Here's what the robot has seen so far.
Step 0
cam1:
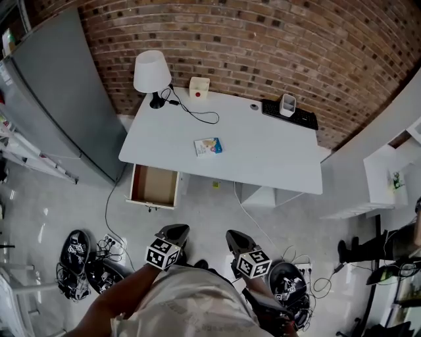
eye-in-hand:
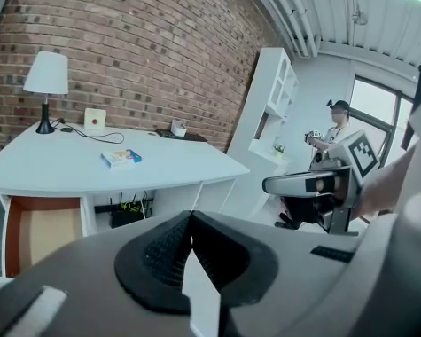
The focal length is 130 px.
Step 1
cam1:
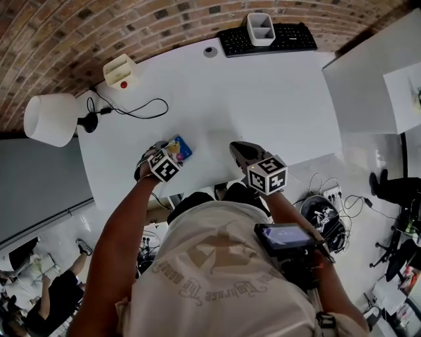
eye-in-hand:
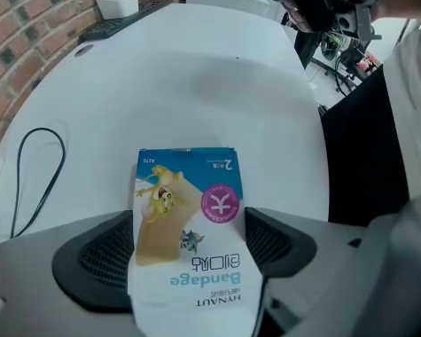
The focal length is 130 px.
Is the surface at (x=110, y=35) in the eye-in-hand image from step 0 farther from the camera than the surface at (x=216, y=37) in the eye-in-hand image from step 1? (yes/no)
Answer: Yes.
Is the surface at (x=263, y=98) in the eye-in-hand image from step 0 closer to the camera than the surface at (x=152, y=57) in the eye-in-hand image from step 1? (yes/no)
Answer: No.
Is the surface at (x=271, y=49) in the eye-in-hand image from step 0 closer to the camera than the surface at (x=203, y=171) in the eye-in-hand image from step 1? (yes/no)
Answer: No.
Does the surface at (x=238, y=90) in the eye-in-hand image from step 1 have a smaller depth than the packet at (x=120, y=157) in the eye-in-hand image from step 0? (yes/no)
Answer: Yes.
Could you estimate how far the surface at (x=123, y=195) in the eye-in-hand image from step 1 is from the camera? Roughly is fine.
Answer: 12 centimetres.
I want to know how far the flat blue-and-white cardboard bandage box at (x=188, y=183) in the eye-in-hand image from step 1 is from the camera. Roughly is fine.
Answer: 12 centimetres.
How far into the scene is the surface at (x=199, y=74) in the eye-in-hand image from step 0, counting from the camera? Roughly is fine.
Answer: 92 centimetres.
